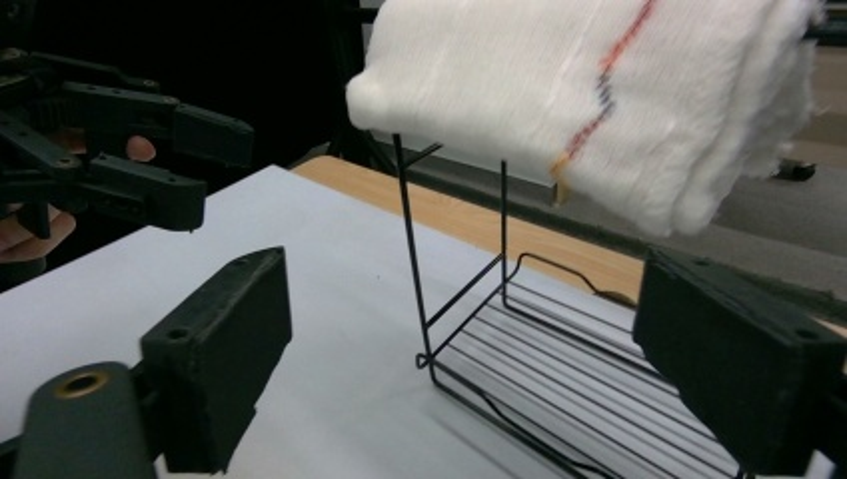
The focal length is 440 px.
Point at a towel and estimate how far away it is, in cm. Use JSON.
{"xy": [588, 90], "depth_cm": 12.5}
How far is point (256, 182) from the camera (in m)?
0.675
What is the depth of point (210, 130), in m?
0.228
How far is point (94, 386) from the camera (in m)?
0.059
